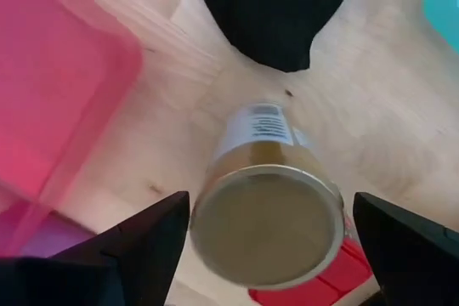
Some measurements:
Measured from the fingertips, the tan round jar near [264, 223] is 11 millimeters away.
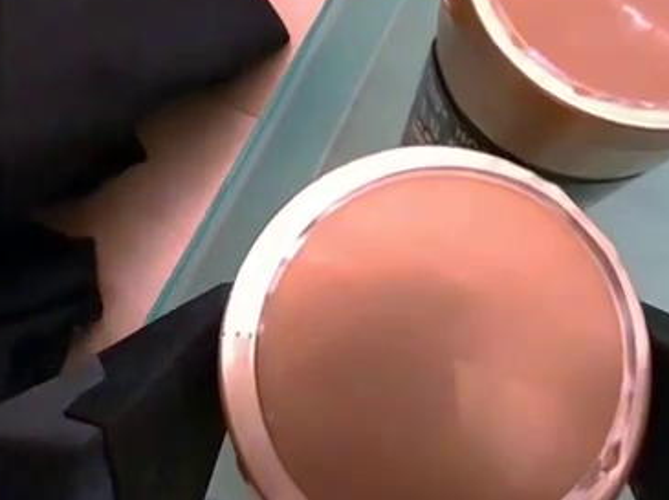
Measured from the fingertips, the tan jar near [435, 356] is 36 millimeters away.
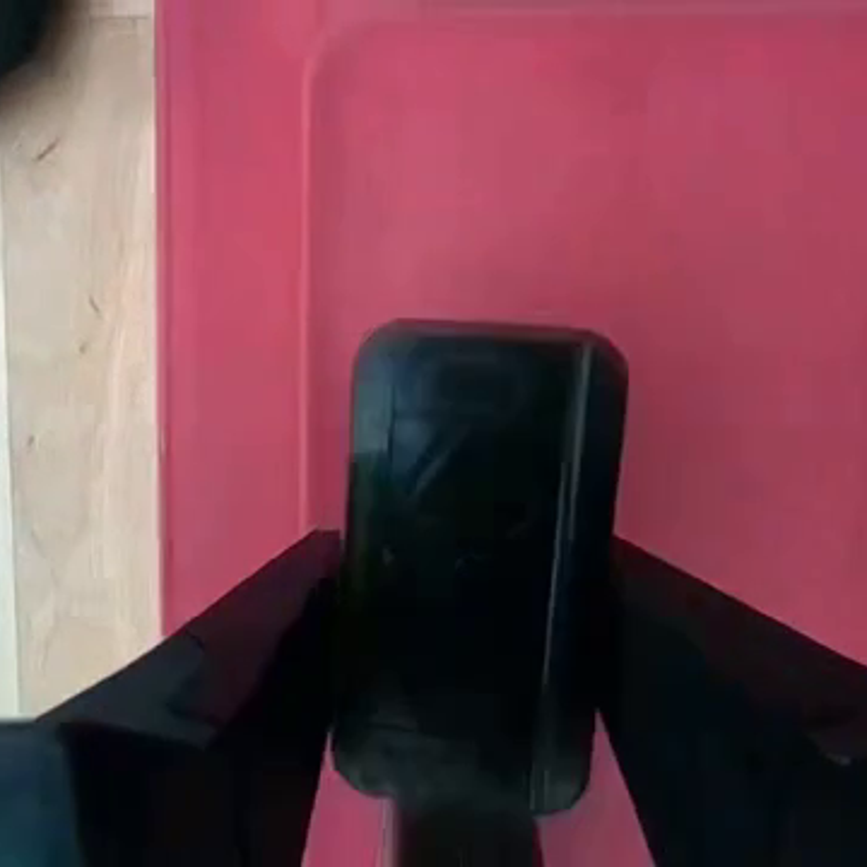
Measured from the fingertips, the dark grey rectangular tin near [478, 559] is 25 millimeters away.
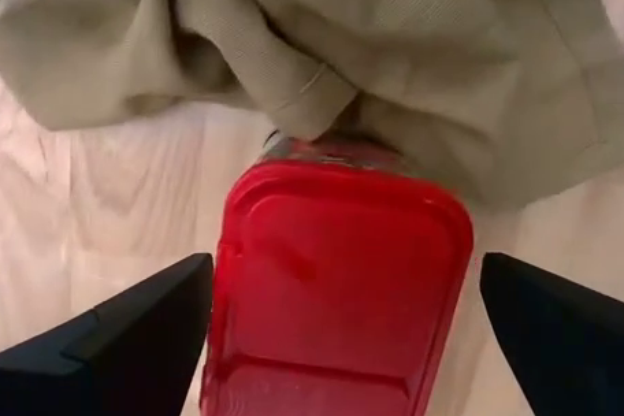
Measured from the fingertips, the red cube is 30 millimeters away.
